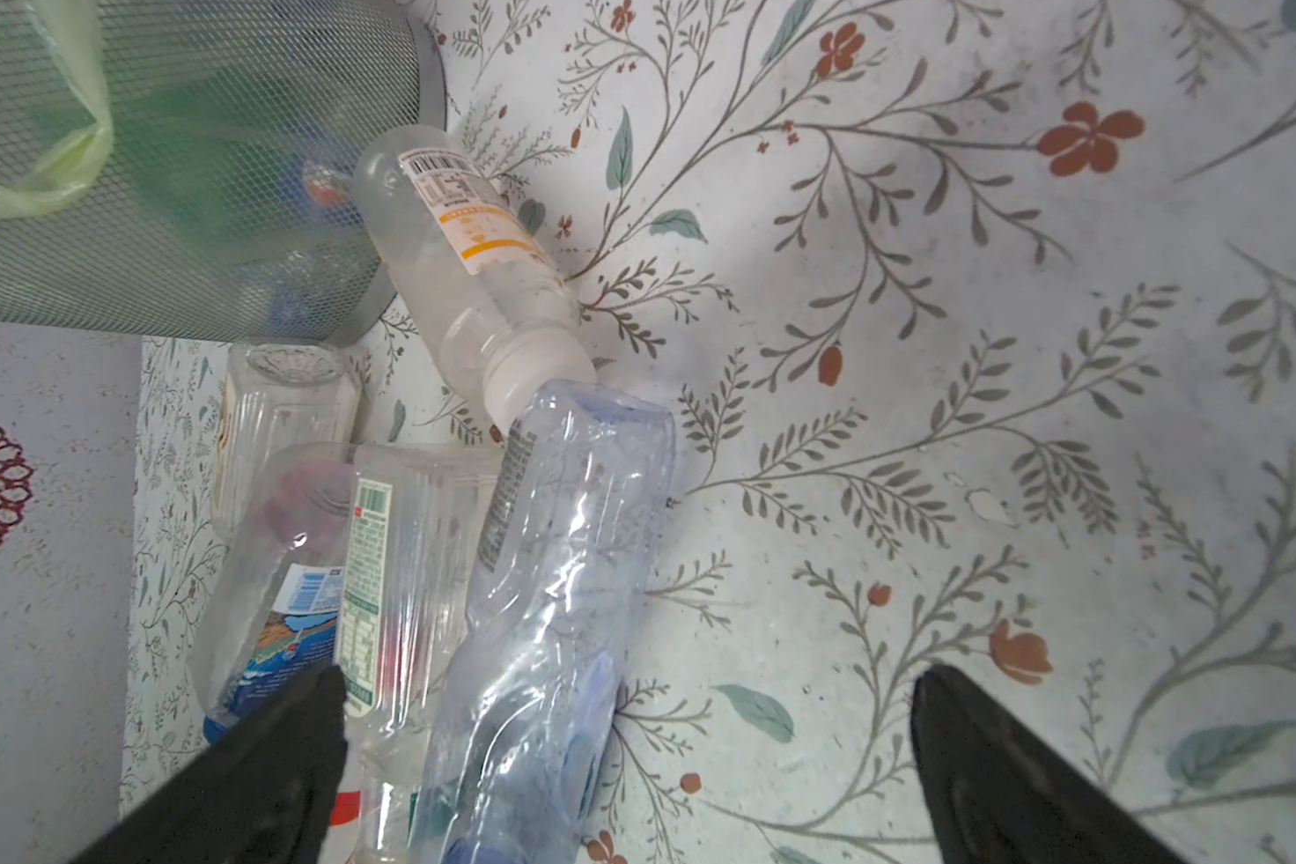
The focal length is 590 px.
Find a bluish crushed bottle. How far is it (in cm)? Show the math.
Location: (570, 533)
Edge pixels: (469, 635), (621, 673)
Size in pixels = √((621 − 469)² + (673 − 635)²) = 157 px
Actual size ≈ 4.9 cm
Depth = focal length × actual size ÷ size in pixels = 590 × 4.9 ÷ 157 = 18.4 cm
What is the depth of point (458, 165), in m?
0.253
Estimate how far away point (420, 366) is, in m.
0.321
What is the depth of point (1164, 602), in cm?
12.5
